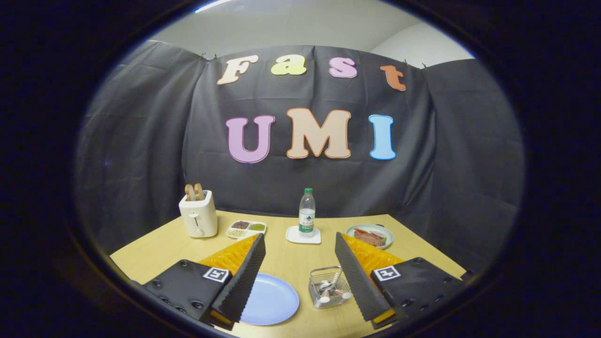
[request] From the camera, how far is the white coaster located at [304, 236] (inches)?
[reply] 22.8 in
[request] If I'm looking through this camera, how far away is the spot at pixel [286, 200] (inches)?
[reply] 32.5 in
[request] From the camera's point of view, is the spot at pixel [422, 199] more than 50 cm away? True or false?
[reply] true
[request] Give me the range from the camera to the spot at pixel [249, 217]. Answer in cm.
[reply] 74.6 cm
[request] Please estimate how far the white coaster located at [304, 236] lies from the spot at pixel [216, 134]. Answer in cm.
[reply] 78.5 cm
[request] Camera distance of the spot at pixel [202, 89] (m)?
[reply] 0.713 m
